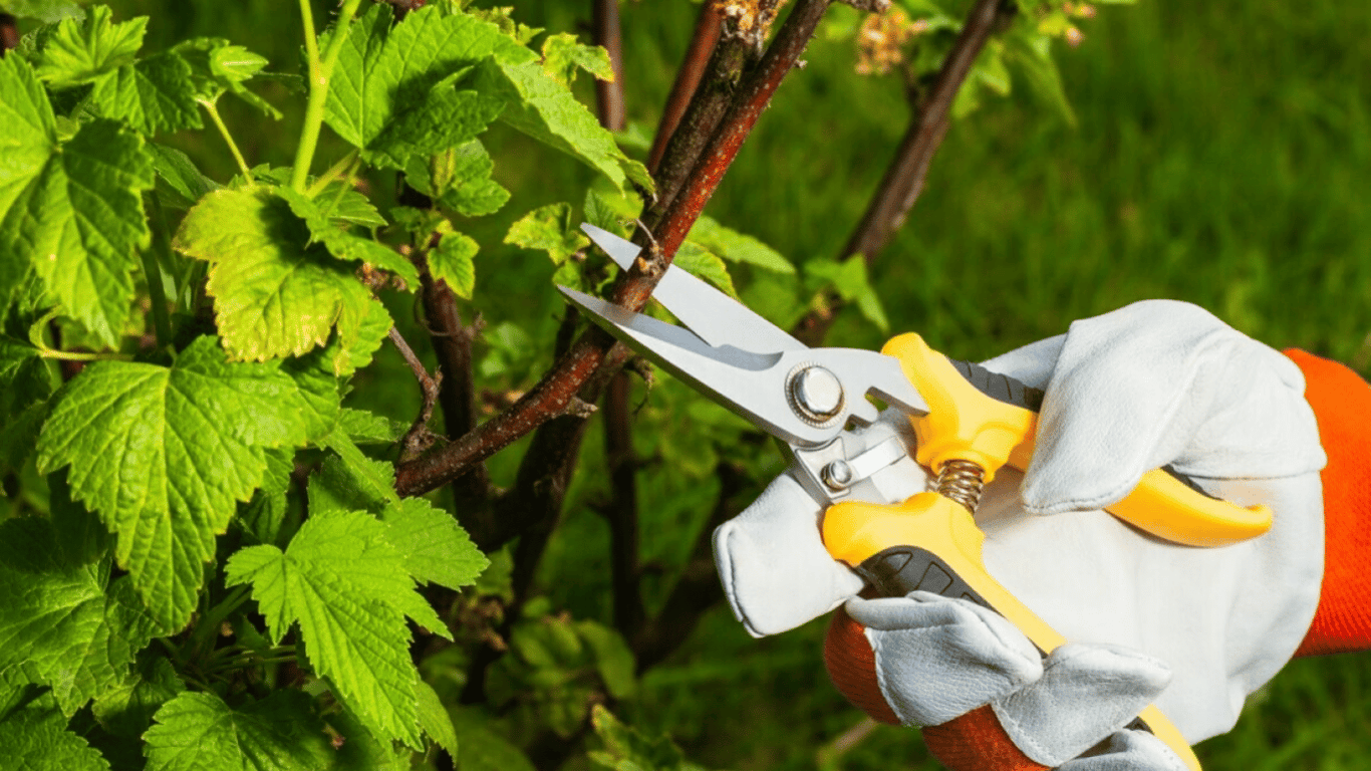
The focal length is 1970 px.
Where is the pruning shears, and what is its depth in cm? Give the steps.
Position in the image: (868, 445)
Edges: (566, 291), (1247, 538)
Span in pixels = sqrt((1247 - 566)**2 + (538 - 291)**2) = 724 px
Actual span ~ 18.6 cm
Depth = focal length * actual span / span in pixels = 1970 * 18.6 / 724 = 50.6 cm
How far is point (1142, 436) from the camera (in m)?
0.496
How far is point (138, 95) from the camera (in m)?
0.435
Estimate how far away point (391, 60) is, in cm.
46.4
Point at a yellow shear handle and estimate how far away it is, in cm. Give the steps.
Position in the image: (1014, 446)
Edges: (882, 350), (1261, 534)
Span in pixels = sqrt((1261 - 882)**2 + (534 - 350)**2) = 421 px
Actual span ~ 11.0 cm
Depth = focal length * actual span / span in pixels = 1970 * 11.0 / 421 = 51.5 cm
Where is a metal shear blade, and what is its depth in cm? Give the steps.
Position in the image: (759, 370)
Edges: (561, 288), (925, 412)
Span in pixels = sqrt((925 - 561)**2 + (412 - 288)**2) = 385 px
Actual span ~ 9.7 cm
Depth = focal length * actual span / span in pixels = 1970 * 9.7 / 385 = 49.6 cm
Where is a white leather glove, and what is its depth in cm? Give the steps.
Position in the image: (1089, 552)
Edges: (756, 634), (1319, 453)
Span in pixels = sqrt((1319 - 756)**2 + (634 - 453)**2) = 591 px
Actual span ~ 15.5 cm
Depth = focal length * actual span / span in pixels = 1970 * 15.5 / 591 = 51.7 cm
